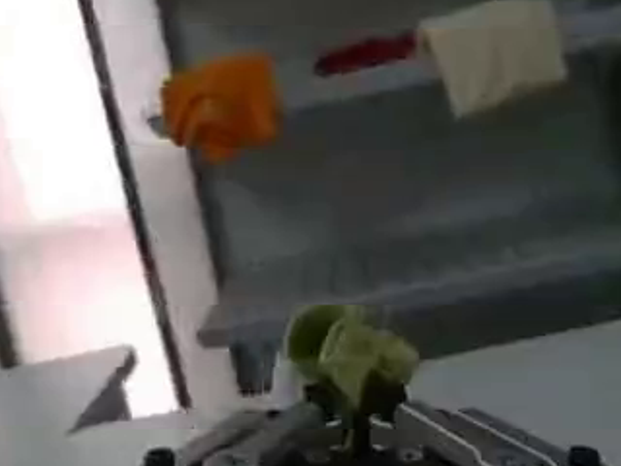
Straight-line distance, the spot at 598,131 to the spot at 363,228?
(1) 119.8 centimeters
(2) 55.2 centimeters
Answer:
2
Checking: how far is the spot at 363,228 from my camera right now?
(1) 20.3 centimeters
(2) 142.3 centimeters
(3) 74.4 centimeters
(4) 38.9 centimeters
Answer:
2
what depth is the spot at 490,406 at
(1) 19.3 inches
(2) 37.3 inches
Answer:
1
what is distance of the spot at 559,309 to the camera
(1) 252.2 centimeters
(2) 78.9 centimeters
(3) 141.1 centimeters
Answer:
3
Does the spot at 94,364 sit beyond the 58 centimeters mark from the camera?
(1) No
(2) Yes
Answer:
2
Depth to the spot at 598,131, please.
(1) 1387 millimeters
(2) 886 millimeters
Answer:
1
